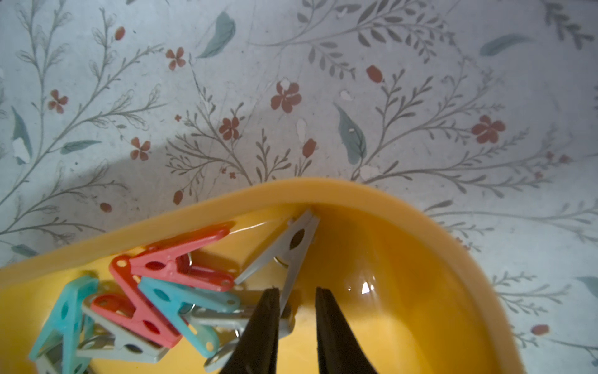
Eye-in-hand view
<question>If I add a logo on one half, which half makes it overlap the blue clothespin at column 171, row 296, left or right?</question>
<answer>Left.</answer>
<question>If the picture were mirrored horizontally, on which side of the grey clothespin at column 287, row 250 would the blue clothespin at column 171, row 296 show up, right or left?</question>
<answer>Right.</answer>
